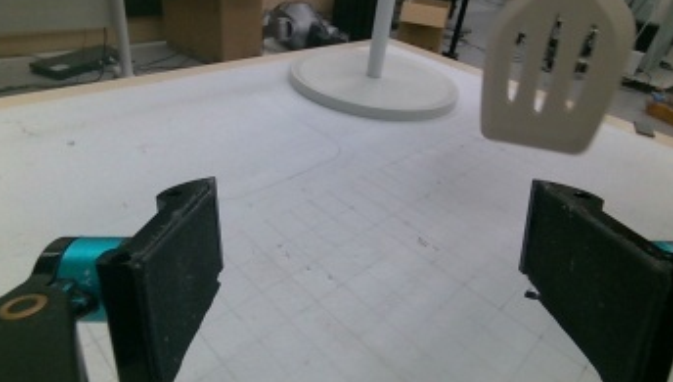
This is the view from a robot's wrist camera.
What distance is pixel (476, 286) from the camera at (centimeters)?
Close to 26 cm.
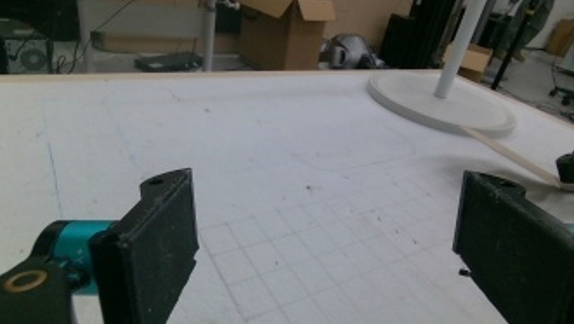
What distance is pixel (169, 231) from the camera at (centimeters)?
Close to 8 cm.
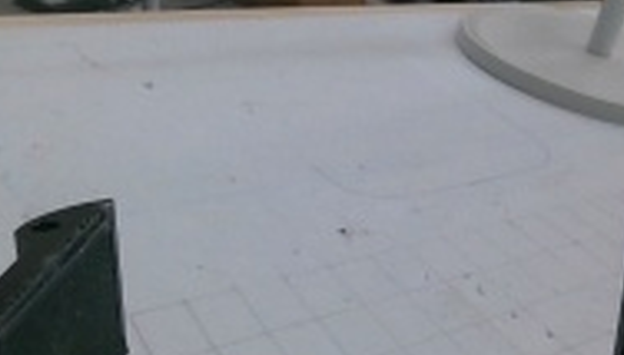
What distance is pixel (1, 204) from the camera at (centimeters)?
Close to 28 cm.
